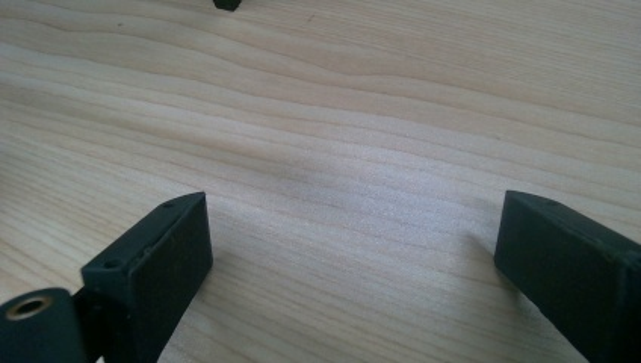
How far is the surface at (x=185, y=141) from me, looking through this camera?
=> That's 14.3 centimeters.
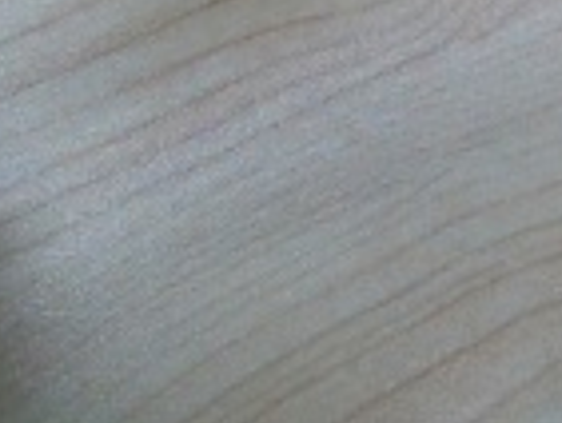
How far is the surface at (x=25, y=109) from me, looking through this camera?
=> That's 13.1 centimeters.
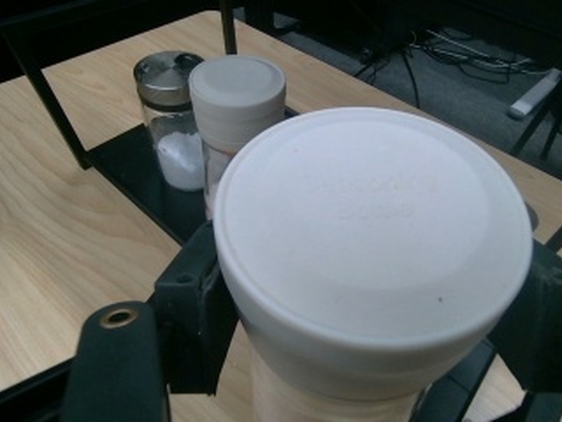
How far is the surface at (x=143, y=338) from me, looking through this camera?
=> That's 6.1 centimeters.
